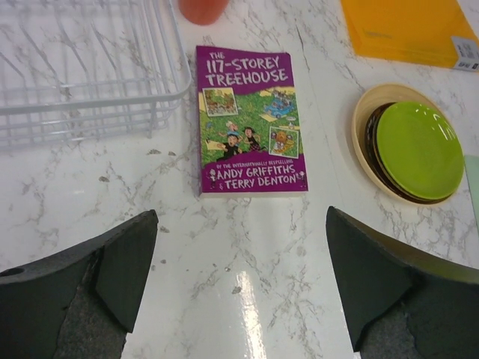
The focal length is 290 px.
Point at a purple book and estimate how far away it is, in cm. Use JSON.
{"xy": [251, 156], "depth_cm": 34.9}
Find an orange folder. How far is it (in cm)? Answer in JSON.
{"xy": [415, 31], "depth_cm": 54.0}
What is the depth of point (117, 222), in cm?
30.8
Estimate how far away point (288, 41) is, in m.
0.45
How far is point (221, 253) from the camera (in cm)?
33.1
